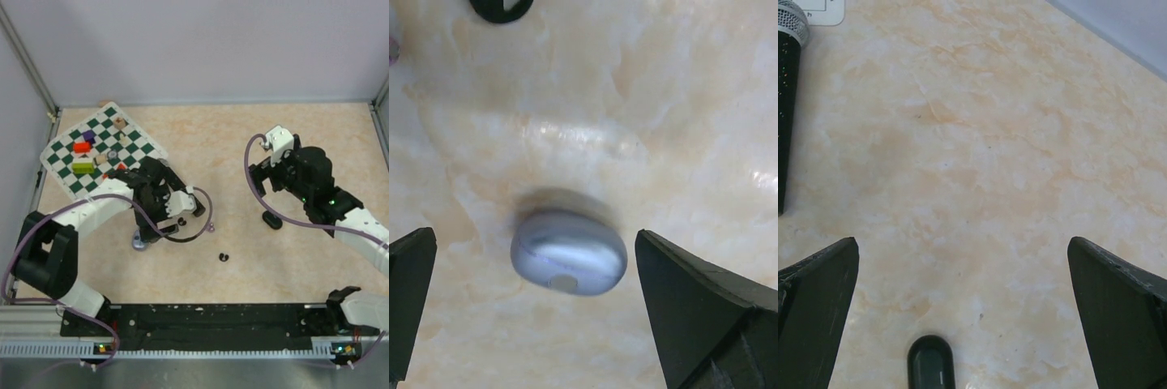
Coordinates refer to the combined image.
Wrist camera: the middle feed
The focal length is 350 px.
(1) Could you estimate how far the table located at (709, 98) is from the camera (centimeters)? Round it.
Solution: 15
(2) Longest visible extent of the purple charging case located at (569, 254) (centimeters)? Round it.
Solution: 6
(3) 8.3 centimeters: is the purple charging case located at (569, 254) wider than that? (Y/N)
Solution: N.
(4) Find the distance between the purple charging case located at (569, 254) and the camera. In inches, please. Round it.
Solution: 7
